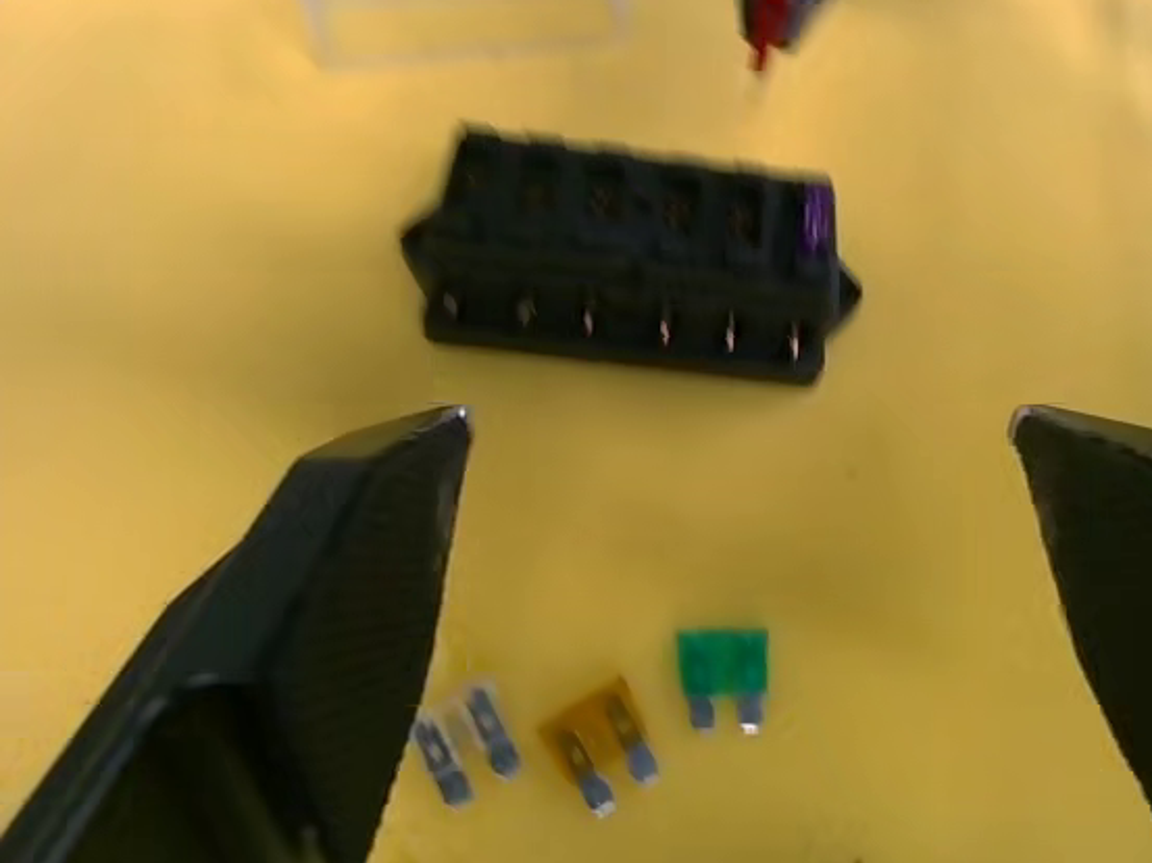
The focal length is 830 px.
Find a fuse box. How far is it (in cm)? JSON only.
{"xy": [632, 255], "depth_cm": 17.2}
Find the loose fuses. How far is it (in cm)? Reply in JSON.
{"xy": [607, 732], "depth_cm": 15.1}
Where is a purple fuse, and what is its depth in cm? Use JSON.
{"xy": [815, 217], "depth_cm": 18.1}
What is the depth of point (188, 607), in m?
0.060
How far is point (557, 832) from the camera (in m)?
0.142
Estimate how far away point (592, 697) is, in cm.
15.3
